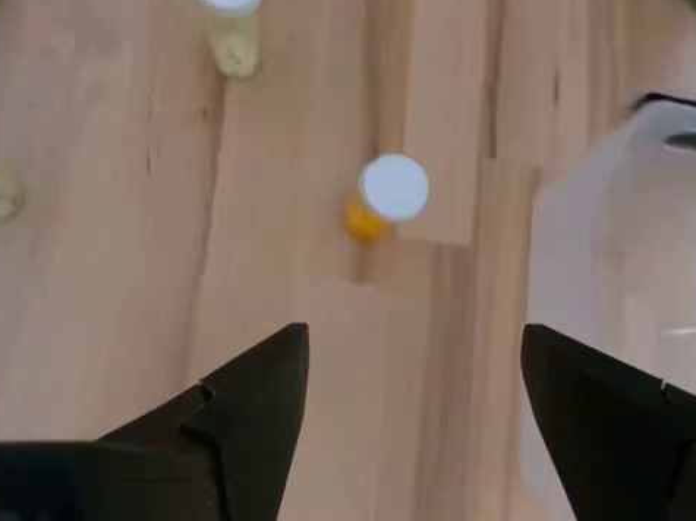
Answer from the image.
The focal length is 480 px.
### If you reflected this image in a mirror held along its bottom edge, would the reflection show the bottle at <230, 18> to the right or left of the round white cap at <394, 179>?
left

### If the picture were reflected across its vertical centre line, is the round white cap at <394, 179> then to the right or left of the bottle at <230, 18>?
left

### Cutting away the image from the bottom up, is the round white cap at <394, 179> gone before the bottle at <230, 18>?
yes

